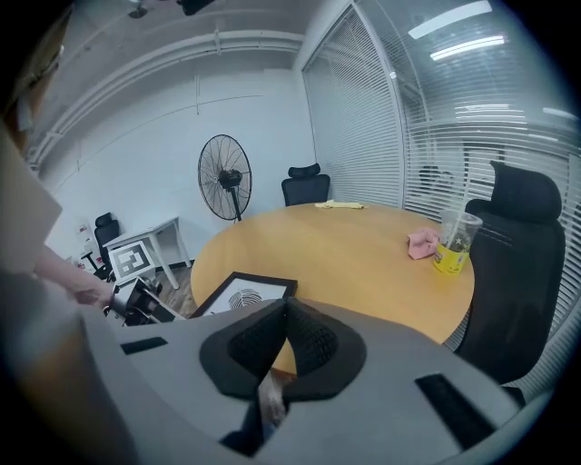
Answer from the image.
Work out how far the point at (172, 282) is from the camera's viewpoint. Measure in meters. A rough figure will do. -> 1.3 metres
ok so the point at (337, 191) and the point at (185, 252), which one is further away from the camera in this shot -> the point at (185, 252)
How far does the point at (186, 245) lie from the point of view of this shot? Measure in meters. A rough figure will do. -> 1.7 metres
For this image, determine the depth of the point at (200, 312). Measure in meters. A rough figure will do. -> 0.2 metres
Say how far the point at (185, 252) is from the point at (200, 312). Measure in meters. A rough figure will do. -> 2.0 metres
